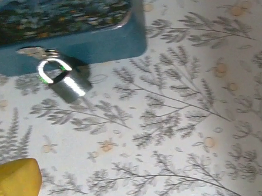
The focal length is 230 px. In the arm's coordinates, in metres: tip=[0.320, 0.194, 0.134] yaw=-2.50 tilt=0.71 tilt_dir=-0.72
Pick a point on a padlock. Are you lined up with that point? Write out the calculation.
Padlock: at (67, 80)
Where the gripper would land if it went straight down: (177, 152)
Error right in the picture: about -0.096 m
Error up in the picture: about 0.067 m
Picture right, in the arm's axes = (cos(yaw), sin(yaw)) = (cos(-2.50), sin(-2.50)) = (-0.801, -0.598)
Picture up, in the arm's axes = (-sin(yaw), cos(yaw)) = (0.598, -0.801)
Move = error right * picture right + error up * picture up = -0.096 * (-0.801, -0.598) + 0.067 * (0.598, -0.801) = (0.117, 0.004) m
Goal = tip + move = (0.320, 0.194) + (0.117, 0.004) = (0.437, 0.198) m
Length of the move = sqrt(0.117^2 + 0.004^2) = 0.117 m
Lined up (within 0.02 m)? 0.117 >= 0.02, so no
